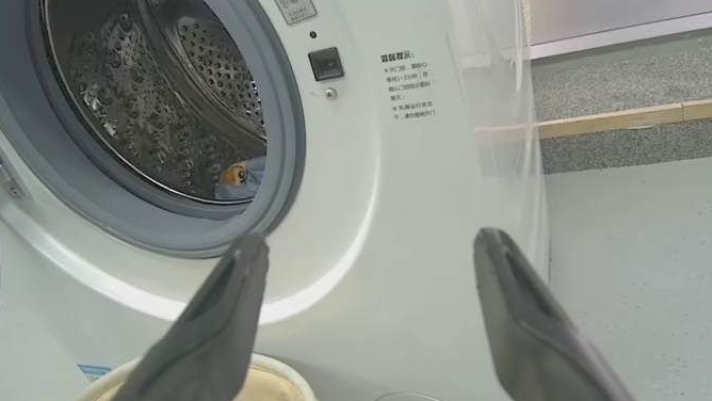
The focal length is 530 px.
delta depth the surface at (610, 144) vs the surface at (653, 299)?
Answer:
265mm
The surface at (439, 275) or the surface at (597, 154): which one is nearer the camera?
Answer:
The surface at (439, 275)
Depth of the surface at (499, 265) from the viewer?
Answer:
92mm
